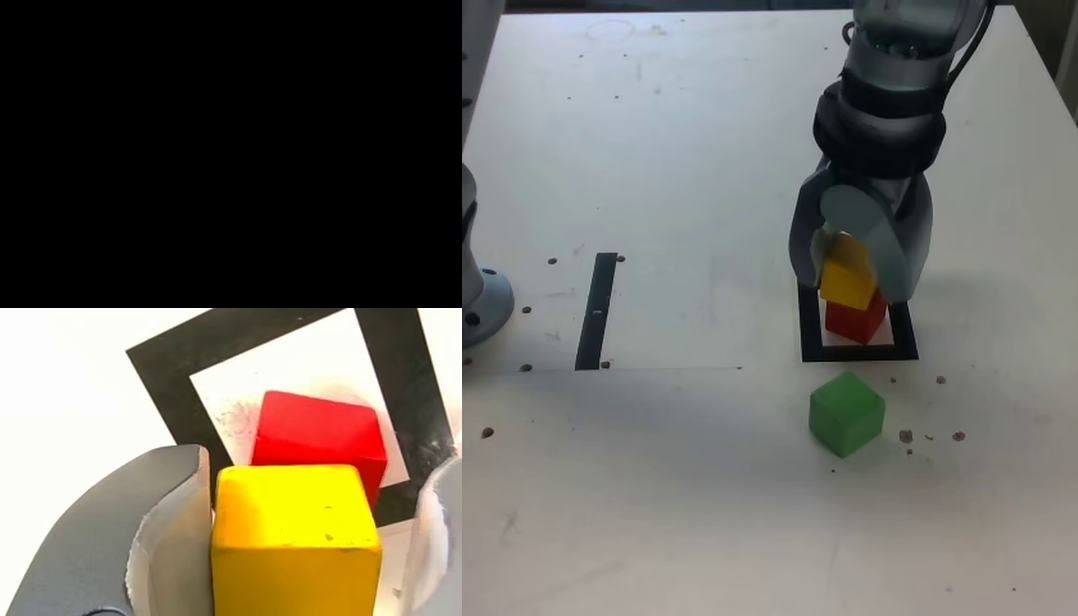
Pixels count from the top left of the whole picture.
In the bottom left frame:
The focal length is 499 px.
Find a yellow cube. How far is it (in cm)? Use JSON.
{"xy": [294, 553], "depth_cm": 11.1}
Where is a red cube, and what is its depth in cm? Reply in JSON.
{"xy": [320, 433], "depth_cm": 15.7}
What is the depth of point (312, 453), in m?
0.151
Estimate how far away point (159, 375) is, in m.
0.187
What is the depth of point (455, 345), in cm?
16.2
